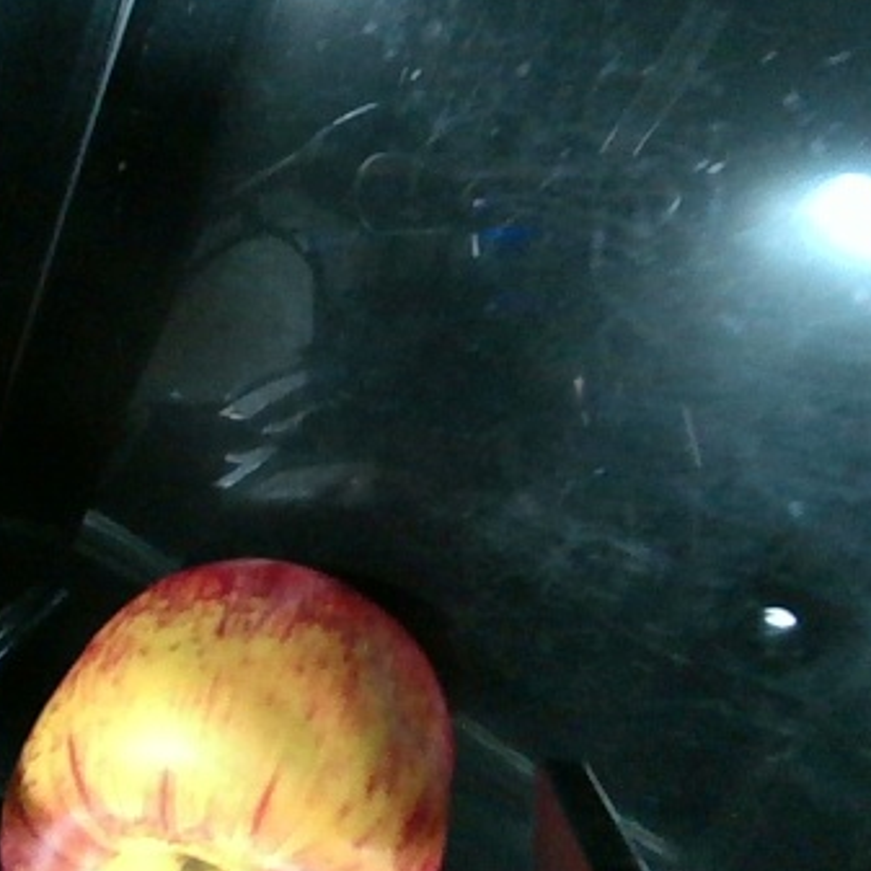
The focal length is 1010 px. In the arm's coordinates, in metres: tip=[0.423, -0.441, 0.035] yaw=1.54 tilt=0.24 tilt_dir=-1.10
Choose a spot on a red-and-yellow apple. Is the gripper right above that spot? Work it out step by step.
Red-and-yellow apple: pixel (228, 838)
Going straight down, the gripper lands at: (237, 811)
Gap right in the image ≈ 0.008 m
Gap up in the image ≈ 0.014 m (measured in the arm's xy plane; from this camera angle, the point appears below the landing spot)
Image right, in the arm's axes = (cos(yaw), sin(yaw)) = (cos(1.54), sin(1.54)) = (0.031, 1.000)
Image up, in the arm's axes = (-sin(yaw), cos(yaw)) = (-1.000, 0.031)
Move = gap right * image right + gap up * image up = 0.008 * (0.031, 1.000) + 0.014 * (-1.000, 0.031) = (-0.014, 0.008) m
Goal = tip + move = (0.423, -0.441) + (-0.014, 0.008) = (0.409, -0.433) m
Length of the move = sqrt((-0.014)^2 + 0.008^2) = 0.016 m
Lined up (within 0.02 m)? 0.016 < 0.02, so yes
